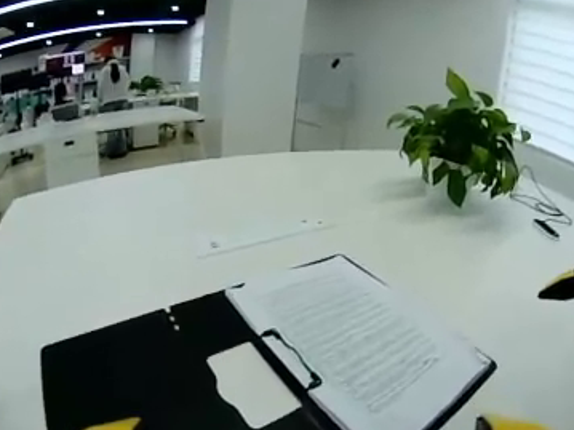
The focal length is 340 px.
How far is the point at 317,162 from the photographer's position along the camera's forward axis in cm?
118.8

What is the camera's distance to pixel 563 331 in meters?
0.395

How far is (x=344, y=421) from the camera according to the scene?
0.872 feet

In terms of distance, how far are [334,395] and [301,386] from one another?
1.45 inches

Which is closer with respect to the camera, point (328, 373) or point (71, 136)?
point (328, 373)

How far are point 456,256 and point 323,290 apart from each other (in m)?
0.323

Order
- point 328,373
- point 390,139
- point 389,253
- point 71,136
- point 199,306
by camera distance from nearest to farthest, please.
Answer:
point 328,373 < point 199,306 < point 389,253 < point 71,136 < point 390,139

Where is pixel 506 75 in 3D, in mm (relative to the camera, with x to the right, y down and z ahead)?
(1583, -1125, 1992)

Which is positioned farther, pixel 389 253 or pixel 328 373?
pixel 389 253

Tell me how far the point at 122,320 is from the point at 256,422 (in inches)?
9.04

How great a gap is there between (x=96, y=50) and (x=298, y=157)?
25.406 ft

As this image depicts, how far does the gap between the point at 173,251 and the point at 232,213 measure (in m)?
0.191

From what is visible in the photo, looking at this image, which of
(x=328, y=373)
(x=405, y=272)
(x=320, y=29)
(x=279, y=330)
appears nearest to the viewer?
(x=328, y=373)

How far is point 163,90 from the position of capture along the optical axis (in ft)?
17.663

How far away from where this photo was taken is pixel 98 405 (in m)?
0.264

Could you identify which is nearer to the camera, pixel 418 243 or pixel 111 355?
pixel 111 355

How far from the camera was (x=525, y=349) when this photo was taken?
1.193 feet

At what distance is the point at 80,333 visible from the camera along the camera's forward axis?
0.356 metres

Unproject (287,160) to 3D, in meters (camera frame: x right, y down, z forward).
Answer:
(-0.001, -0.193, 1.186)

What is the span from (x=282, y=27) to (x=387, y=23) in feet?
3.258

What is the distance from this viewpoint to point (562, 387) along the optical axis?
0.289 metres

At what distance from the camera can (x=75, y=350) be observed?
0.327 metres

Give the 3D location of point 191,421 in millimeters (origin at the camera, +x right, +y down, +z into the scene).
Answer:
(-95, 190, 266)
